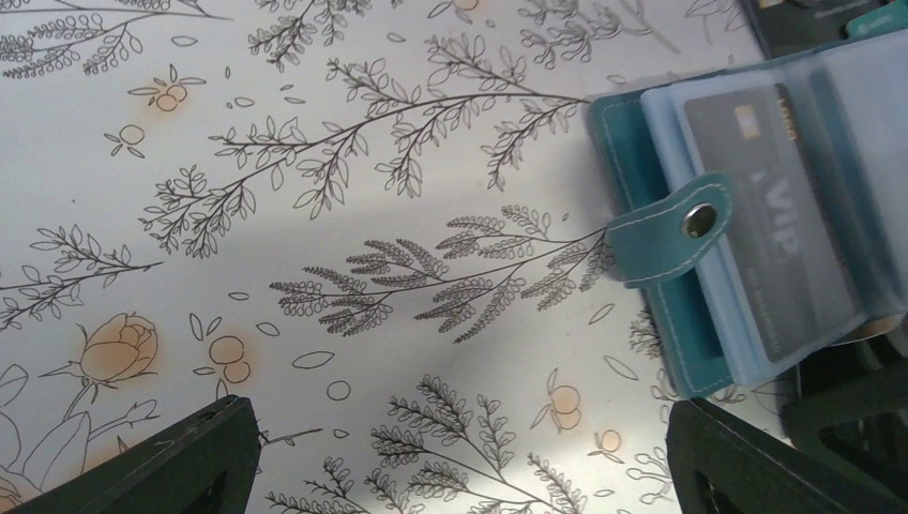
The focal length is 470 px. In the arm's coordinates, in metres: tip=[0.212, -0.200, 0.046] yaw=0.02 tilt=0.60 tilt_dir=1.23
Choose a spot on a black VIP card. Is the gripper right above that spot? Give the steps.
Black VIP card: pixel (742, 120)
Where the gripper would land: (431, 390)
Gap right in the image ≈ 0.103 m
Gap up in the image ≈ 0.085 m
Image right, in the arm's axes = (cos(yaw), sin(yaw)) = (cos(0.02), sin(0.02)) = (1.000, 0.020)
Image up, in the arm's axes = (-sin(yaw), cos(yaw)) = (-0.020, 1.000)
Move = gap right × image right + gap up × image up = 0.103 × (1.000, 0.020) + 0.085 × (-0.020, 1.000) = (0.101, 0.087) m
New position = tip + move = (0.212, -0.200) + (0.101, 0.087) = (0.313, -0.113) m
Distance to move = √(0.101² + 0.087²) = 0.133 m
Lined up (within 0.02 m)? 0.133 ≥ 0.02, so no
